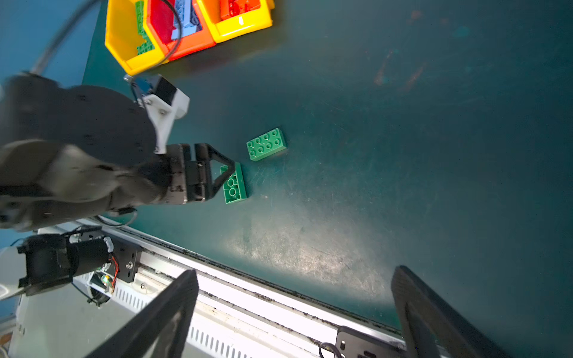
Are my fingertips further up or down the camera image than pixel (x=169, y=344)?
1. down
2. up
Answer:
2.
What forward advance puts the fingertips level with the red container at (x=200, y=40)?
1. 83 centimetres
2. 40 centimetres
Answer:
2.
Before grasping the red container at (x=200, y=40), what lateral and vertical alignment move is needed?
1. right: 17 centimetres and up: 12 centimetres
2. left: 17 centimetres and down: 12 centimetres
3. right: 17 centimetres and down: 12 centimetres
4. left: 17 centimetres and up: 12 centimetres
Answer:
4.
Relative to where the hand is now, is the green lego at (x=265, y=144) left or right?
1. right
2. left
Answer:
2.
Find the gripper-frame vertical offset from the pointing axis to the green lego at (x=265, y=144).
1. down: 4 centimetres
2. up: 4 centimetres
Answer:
1.
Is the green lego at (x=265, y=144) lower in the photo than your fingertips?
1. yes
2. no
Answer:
2.
